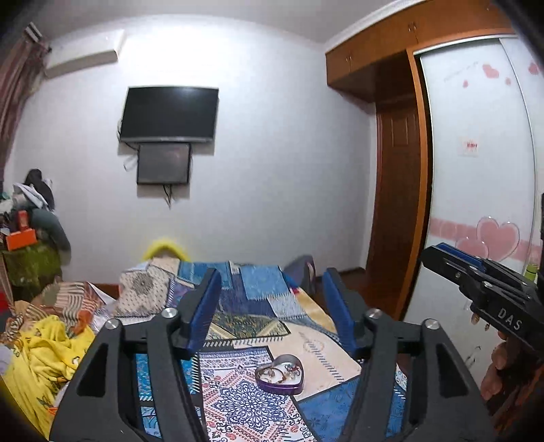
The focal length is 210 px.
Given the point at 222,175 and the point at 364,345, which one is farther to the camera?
the point at 222,175

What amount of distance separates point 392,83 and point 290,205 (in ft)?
5.120

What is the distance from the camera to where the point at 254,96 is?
1.519 metres

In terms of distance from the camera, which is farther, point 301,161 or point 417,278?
point 301,161

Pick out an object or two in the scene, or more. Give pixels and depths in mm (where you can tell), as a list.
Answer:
- yellow cloth (41, 354)
- TV (170, 114): 1236 mm
- purple heart-shaped tin (281, 374): 339 mm
- wooden door (398, 190): 1831 mm
- patchwork bedspread (245, 401)

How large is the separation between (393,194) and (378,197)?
0.218 m

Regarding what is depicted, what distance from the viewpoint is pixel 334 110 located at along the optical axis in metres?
1.849

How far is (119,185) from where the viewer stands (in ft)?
4.032

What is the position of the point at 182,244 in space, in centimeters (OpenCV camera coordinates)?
(-69.8, 19.5, 150.7)

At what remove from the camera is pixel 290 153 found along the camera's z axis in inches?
68.39

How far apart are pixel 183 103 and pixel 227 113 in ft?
1.213

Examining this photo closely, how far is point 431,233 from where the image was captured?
39.36 inches

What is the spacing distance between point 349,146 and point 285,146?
0.765m

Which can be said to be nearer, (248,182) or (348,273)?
(248,182)

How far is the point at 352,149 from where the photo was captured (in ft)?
6.613

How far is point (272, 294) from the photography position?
0.869 meters

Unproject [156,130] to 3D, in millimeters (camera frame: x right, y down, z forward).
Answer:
(-820, -626, 1217)

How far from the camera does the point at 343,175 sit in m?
2.010
